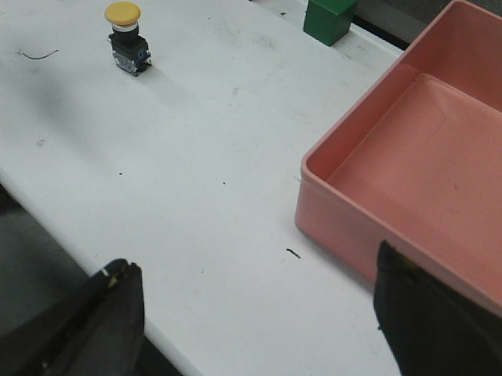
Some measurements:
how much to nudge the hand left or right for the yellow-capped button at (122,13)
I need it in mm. left by 143 millimeters
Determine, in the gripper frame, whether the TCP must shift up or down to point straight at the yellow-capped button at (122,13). up
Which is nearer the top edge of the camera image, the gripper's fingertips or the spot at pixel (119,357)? the gripper's fingertips
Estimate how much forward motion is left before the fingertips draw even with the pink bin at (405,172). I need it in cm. 30.1 centimeters
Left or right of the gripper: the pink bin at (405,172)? right
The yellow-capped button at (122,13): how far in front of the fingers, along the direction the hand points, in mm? 361 millimeters
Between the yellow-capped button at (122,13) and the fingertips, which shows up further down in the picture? the fingertips
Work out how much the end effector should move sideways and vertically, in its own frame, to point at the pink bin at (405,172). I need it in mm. right by 165 millimeters / down by 71 millimeters
